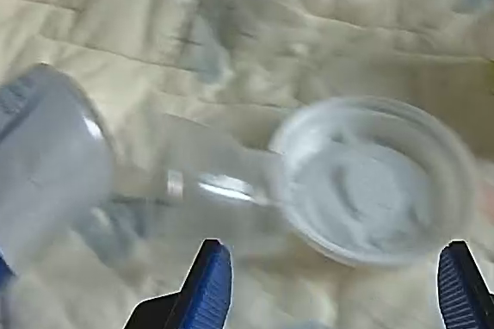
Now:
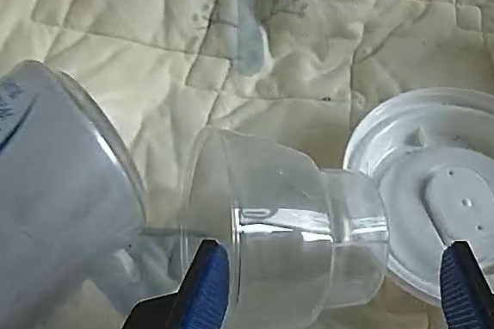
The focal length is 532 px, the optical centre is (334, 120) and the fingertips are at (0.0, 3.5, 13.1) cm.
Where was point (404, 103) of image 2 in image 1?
[332, 108]
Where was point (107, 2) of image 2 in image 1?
[100, 22]
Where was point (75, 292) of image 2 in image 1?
[63, 236]
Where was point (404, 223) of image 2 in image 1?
[320, 200]
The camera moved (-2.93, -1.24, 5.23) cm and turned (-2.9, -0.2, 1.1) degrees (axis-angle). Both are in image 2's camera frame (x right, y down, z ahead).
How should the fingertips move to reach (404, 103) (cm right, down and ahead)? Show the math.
Match in image 1: (332, 108)
Lens distortion: small
With the camera's turn undone = (332, 108) rotated by (2.9, 0.2, -1.1) degrees = (333, 81)
Shift in x = 333 − 404 = -71 px
Pixels from centre = 333 − 334 = -1 px
Depth = (focal length × move right − pixels from centre × move ahead) / shift = (532 × (-2.93) − (-1) × 5.23) / (-71) = (-1558.76 − (-5.23)) / (-71) = -1553.53 / (-71) = 21.9 cm
Right of the camera = (x − centre x) × depth / focal length = (404 − 334) × 21.9 / 532 = 2.9 cm
Down from the camera = (y − centre y) × depth / focal length = (103 − 120) × 21.9 / 532 = -0.7 cm
Offset = (right, down, depth) − fingertips = (2.9, -0.7, 21.9) − (0.0, 3.5, 13.1) = (2.9, -4.2, 8.8) cm
Between the fingers? no
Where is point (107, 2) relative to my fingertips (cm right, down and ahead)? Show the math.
Match in image 1: (100, 22)
Lens distortion: too large to triangulate
Estimated depth ≈ 19.8 cm
Right of the camera ≈ -9.2 cm
Down from the camera ≈ -4.8 cm
Offset = (right, down, depth) − fingertips = (-9.2, -4.8, 19.8) − (0.0, 3.5, 13.1) = (-9.2, -8.3, 6.7) cm
Between the fingers? no
